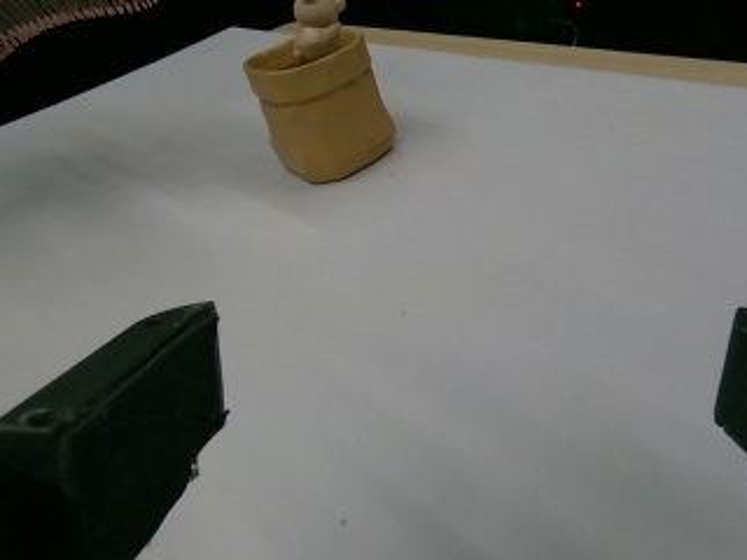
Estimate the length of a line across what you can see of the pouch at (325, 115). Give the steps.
Real span ≈ 7.2 cm
Opposite edges: (306, 61), (347, 173)
Span in pixels = √((347 - 306)² + (173 - 61)²) = 119 px
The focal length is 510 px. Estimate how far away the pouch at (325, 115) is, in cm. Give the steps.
Depth = focal length · real span / span in pixels = 510 · 7.2 / 119 = 30.9 cm
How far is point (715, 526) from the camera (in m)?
0.15
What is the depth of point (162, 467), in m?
0.07
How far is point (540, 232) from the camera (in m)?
0.27
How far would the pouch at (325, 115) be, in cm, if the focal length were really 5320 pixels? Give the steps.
Depth = focal length · real span / span in pixels = 5320 · 7.2 / 119 = 321.9 cm
